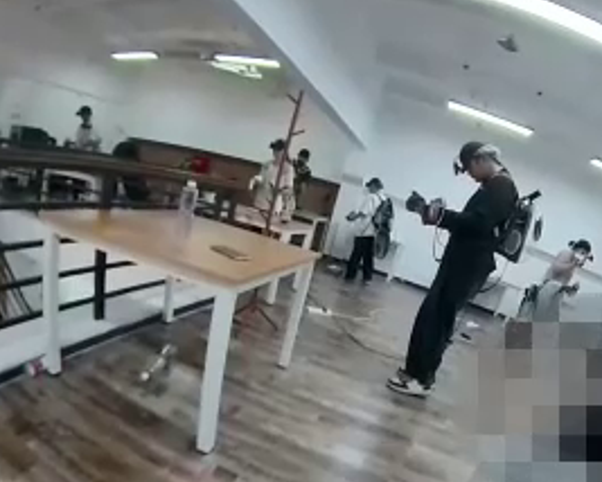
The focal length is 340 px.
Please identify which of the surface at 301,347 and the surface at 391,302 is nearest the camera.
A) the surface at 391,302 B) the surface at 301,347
B)
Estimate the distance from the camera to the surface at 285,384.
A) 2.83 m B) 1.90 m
B)
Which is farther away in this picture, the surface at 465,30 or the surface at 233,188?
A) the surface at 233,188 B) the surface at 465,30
B)
